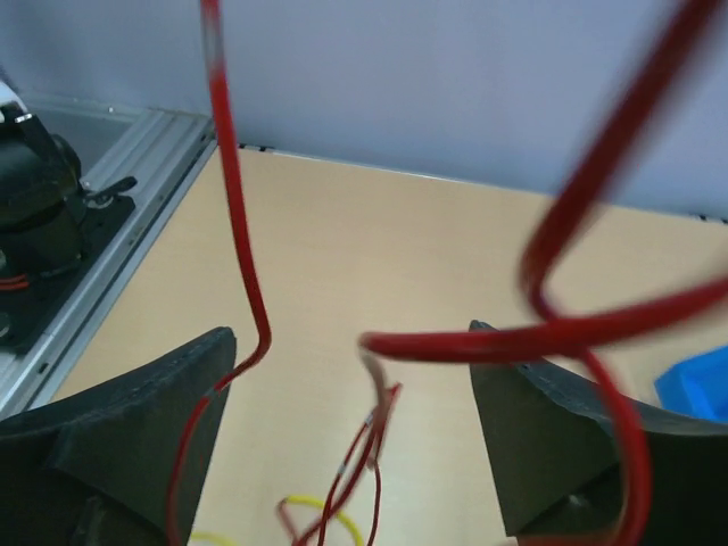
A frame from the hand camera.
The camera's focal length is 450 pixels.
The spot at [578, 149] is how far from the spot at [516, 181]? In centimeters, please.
8.6 cm.
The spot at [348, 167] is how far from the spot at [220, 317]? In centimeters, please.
26.8 cm.
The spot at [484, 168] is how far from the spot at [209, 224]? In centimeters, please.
36.7 cm.
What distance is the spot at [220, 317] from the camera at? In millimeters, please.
408 mm.
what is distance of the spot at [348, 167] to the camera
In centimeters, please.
57.7 cm.
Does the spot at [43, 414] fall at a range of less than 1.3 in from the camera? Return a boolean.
False
